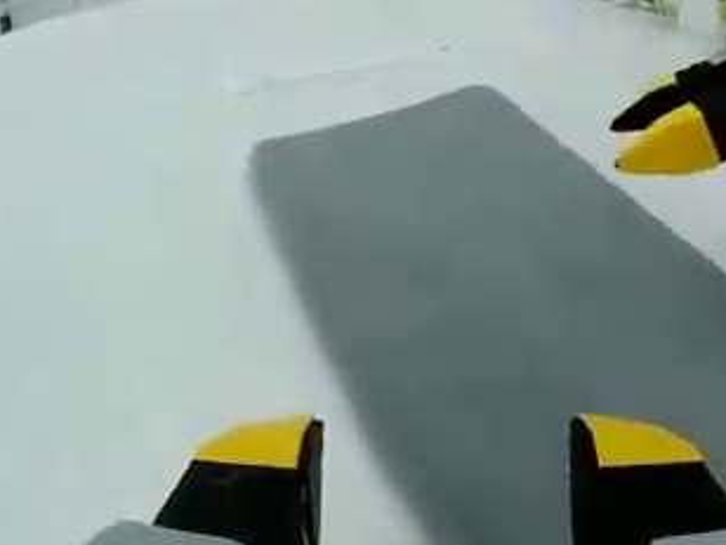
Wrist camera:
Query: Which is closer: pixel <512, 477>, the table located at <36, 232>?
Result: pixel <512, 477>
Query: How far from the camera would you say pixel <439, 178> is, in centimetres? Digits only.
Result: 32.1
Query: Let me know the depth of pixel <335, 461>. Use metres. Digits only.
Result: 0.185
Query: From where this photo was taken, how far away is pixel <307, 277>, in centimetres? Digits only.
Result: 25.8
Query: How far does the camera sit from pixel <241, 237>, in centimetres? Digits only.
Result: 28.4
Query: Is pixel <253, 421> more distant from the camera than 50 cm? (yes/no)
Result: no
